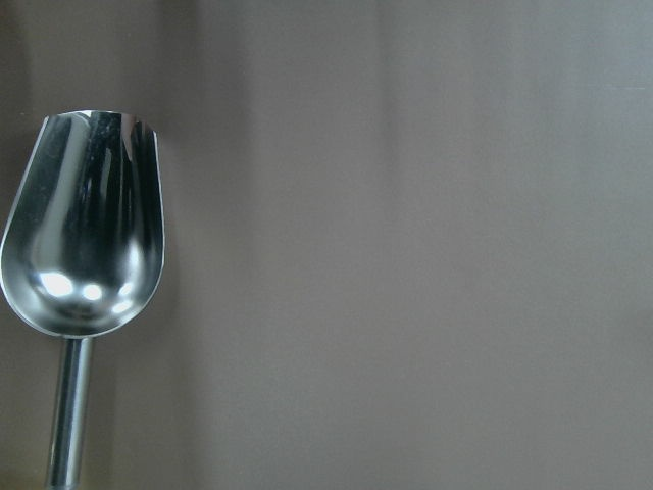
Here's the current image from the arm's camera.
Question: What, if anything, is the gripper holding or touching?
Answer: No gripper fingers can be seen in the view, and nothing is visibly being held.

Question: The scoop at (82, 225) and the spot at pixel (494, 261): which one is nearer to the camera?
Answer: Between the scoop at (82, 225) and the spot at pixel (494, 261), the one closer to the camera is the scoop at (82, 225).

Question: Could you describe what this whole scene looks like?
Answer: A shiny metal scoop with a slim handle lies on the left side of a plain, greyish-brown surface. The scoop's open end points toward the top of the picture, and bright lights reflect in its bowl. The rest of the surface is empty, with faint shadows and a lighter patch toward the upper right.

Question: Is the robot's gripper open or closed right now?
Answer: Can't tell, no gripper visible

